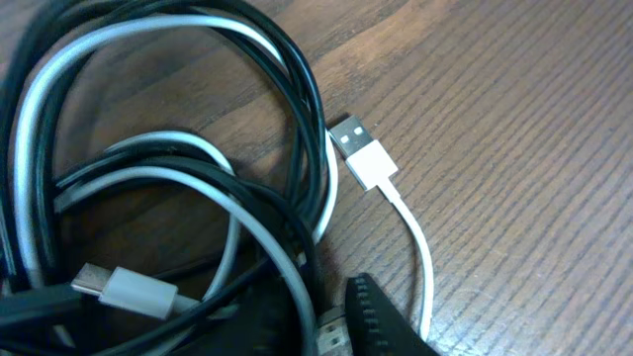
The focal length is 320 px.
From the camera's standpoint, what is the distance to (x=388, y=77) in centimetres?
12.9

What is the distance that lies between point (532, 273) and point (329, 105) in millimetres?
98

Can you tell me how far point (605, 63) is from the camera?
5.64 inches

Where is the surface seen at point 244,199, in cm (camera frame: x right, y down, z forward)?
(-2.1, 0.6, 9.3)

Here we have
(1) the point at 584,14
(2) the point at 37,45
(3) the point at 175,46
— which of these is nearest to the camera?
(2) the point at 37,45

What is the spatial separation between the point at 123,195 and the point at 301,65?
7.4 cm

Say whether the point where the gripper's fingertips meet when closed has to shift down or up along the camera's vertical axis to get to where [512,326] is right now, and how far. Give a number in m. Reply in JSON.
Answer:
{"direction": "down", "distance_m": 0.019}

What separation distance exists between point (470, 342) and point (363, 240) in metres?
0.051

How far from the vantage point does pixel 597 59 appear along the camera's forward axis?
143 millimetres

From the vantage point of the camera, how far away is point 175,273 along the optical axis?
10.2 cm

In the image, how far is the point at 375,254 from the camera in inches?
4.44

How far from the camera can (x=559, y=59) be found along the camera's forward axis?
0.141 m

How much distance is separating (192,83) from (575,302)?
163 mm

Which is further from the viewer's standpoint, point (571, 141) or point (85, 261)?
point (571, 141)

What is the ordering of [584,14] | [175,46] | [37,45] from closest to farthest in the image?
[37,45] < [175,46] < [584,14]

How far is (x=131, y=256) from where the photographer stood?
0.103 metres

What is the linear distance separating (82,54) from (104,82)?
0.022 meters

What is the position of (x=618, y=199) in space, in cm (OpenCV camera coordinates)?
(12.2, 0.8, 12.9)

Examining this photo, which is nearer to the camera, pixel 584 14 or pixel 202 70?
pixel 202 70

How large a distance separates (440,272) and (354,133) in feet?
0.193

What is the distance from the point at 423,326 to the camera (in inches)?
4.26

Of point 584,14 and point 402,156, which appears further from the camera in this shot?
point 584,14

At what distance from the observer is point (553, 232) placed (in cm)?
12.3

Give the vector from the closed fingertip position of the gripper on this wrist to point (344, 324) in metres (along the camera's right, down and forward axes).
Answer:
(0.009, 0.011, 0.002)

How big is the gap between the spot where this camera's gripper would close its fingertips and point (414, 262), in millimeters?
40

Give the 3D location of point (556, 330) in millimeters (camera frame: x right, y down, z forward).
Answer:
(86, 55, 115)

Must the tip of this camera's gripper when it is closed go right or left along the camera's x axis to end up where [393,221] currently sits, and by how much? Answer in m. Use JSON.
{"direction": "right", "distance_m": 0.028}
